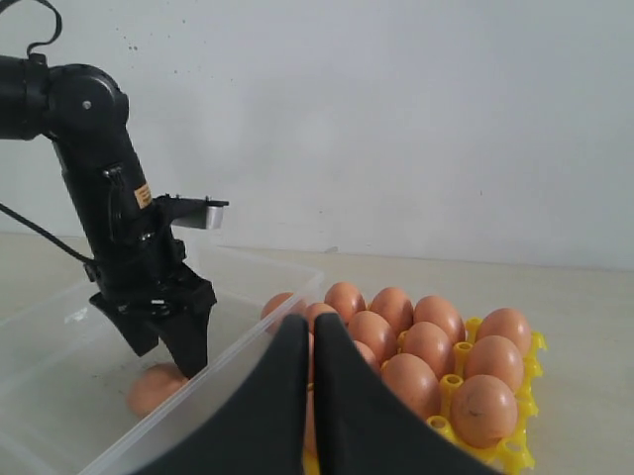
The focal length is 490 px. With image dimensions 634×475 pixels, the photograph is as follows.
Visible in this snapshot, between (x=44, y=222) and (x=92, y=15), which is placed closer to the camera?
(x=92, y=15)

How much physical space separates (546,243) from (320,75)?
36.9 cm

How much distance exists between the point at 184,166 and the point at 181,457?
0.72 metres

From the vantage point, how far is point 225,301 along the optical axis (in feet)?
2.05

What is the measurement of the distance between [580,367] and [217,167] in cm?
52.6

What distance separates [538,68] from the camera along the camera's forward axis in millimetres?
565

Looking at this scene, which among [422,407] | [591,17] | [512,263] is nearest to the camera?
[422,407]

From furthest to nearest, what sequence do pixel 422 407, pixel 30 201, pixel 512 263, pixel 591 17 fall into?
pixel 30 201 > pixel 512 263 > pixel 591 17 > pixel 422 407

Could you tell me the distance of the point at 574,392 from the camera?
0.43 meters

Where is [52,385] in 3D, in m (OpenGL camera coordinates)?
(-0.257, -0.165, -0.482)

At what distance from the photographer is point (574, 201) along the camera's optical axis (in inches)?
24.23

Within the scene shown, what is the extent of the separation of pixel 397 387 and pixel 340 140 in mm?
396

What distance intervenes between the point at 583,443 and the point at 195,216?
350mm

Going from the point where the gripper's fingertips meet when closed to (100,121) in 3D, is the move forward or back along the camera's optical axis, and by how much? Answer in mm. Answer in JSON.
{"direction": "forward", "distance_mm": 207}

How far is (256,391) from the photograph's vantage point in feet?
0.27

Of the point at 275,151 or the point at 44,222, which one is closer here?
the point at 275,151

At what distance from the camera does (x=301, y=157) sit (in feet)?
2.27

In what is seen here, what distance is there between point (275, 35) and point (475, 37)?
9.67 inches

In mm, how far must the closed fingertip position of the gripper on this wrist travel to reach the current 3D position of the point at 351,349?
26

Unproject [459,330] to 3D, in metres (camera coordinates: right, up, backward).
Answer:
(0.122, -0.096, -0.417)

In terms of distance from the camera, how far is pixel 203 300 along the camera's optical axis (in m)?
0.39

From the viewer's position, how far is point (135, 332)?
395mm

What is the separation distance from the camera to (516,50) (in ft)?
1.85

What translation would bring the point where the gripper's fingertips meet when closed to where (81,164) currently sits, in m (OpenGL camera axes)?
(-0.158, 0.068, -0.214)

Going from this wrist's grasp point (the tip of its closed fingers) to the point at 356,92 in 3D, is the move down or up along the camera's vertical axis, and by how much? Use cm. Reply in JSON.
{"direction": "up", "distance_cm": 19.3}

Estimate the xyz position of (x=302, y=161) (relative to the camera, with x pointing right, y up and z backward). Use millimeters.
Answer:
(-19, 79, -692)

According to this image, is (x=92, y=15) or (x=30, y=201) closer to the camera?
(x=92, y=15)
